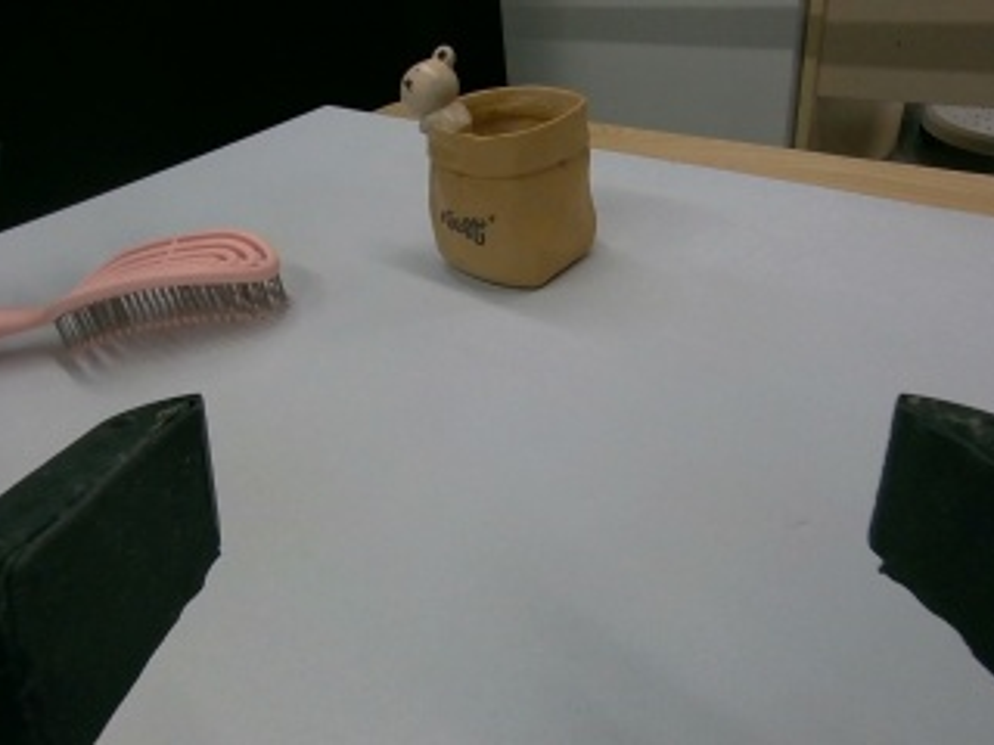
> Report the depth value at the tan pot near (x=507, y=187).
Approximately 12 inches.
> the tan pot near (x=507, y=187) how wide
Approximately 3 inches.
